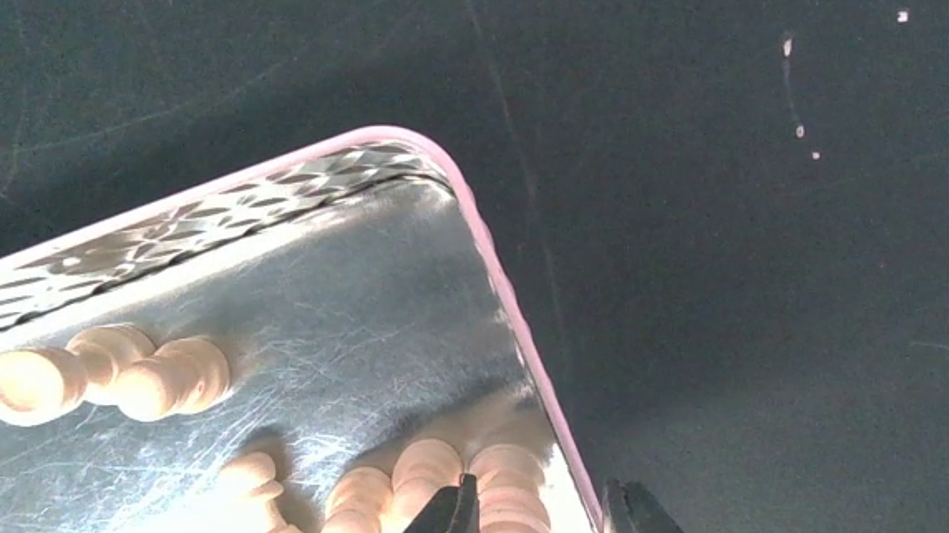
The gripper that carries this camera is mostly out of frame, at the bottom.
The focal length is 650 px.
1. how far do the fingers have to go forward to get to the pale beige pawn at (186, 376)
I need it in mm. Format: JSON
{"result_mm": 28}
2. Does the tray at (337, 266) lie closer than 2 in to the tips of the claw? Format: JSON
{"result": false}
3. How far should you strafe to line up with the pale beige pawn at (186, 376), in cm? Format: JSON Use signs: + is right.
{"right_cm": -6.6}
